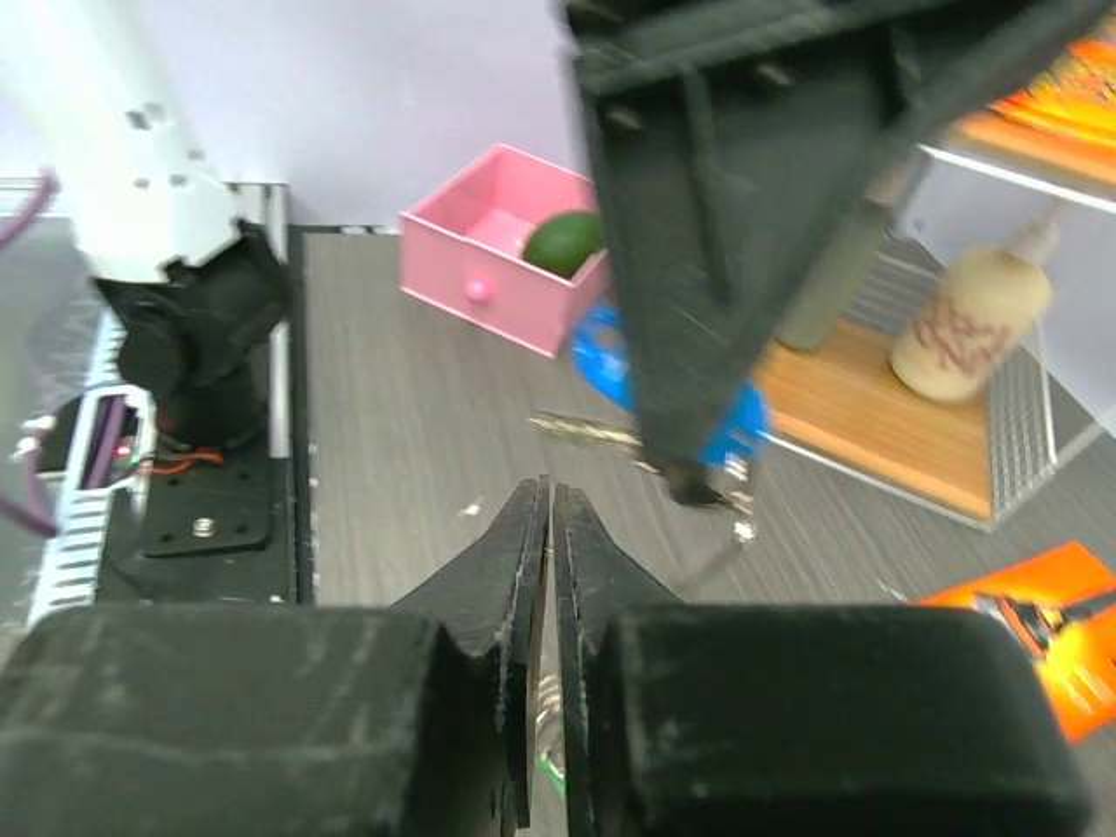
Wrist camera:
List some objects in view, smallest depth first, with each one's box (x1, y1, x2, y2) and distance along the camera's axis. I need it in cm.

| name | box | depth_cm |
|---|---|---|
| blue plastic object | [572, 305, 769, 467] | 15.2 |
| orange packet | [917, 542, 1116, 743] | 45.3 |
| wire shelf rack | [813, 239, 1058, 530] | 50.8 |
| cream bottle | [889, 216, 1058, 403] | 52.1 |
| pink drawer box | [401, 146, 609, 357] | 52.7 |

